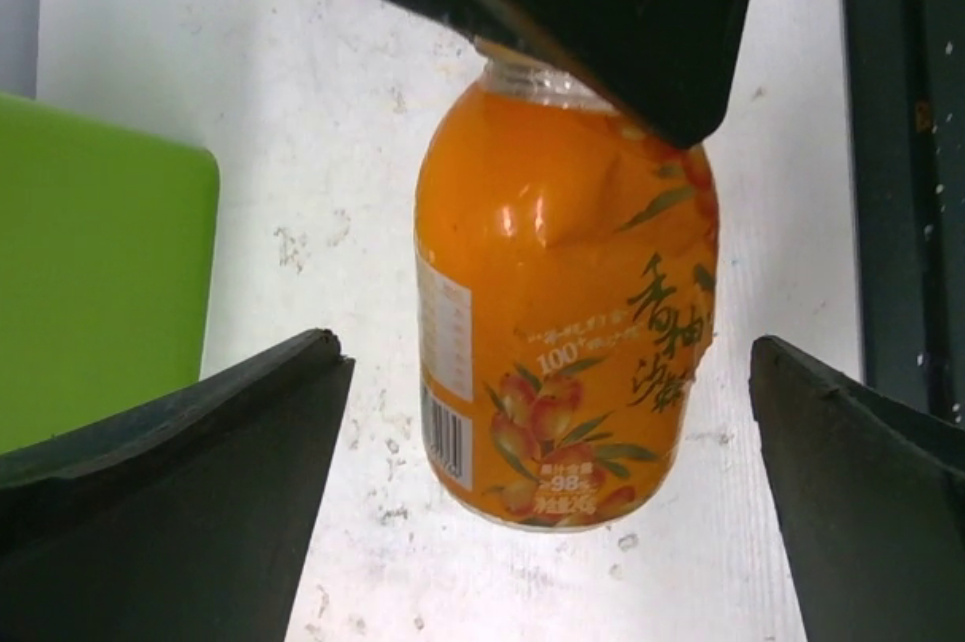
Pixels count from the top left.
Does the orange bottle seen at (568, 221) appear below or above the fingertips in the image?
above
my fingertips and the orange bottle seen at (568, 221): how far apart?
0.041 meters
